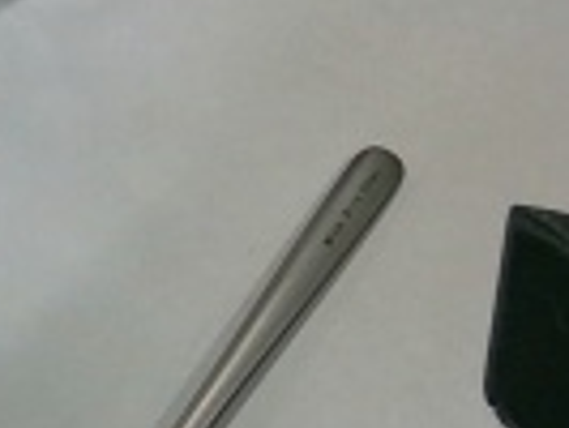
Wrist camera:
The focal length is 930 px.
depth order the steel fork @ 211,425 vs the spot at pixel 387,92 - farther: The spot at pixel 387,92
the spot at pixel 310,19 depth: 27.6 centimeters
range to the spot at pixel 331,387: 21.3 centimeters
the steel fork @ 211,425 to the spot at pixel 331,387 dist: 3.0 centimeters
